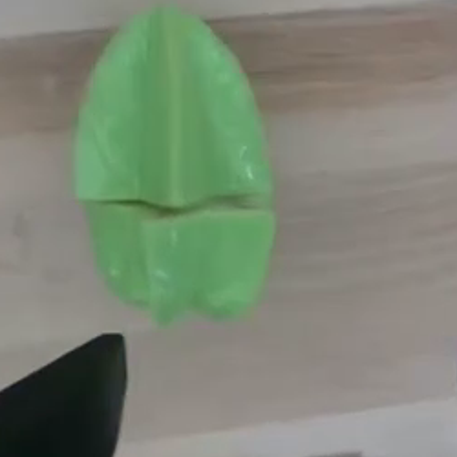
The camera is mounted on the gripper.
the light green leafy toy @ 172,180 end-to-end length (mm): 69
